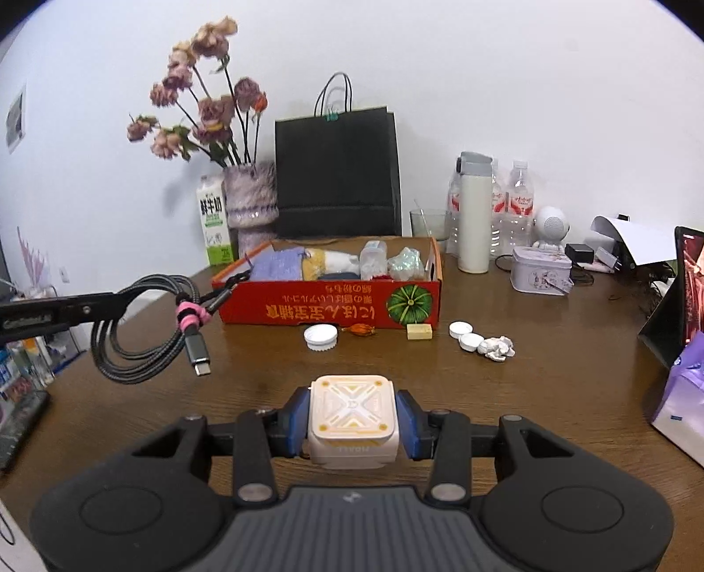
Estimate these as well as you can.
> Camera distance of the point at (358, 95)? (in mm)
About 656 millimeters.
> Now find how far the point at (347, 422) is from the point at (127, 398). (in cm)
About 35.3 centimeters, straight-line.
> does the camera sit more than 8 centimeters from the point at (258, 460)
no
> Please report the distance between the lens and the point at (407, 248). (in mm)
Approximately 561 millimeters.
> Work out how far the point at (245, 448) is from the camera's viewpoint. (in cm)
The camera is 6.9 centimeters from the point at (245, 448).
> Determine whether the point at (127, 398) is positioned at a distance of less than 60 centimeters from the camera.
yes
